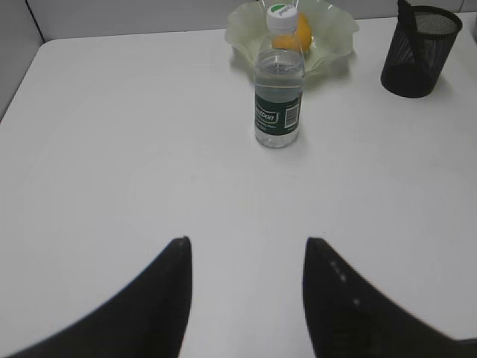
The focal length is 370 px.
L/R offset to the bottle from the tips?

4 cm to the right

Determine the axial distance between the fingertips and the bottle.

about 31 cm

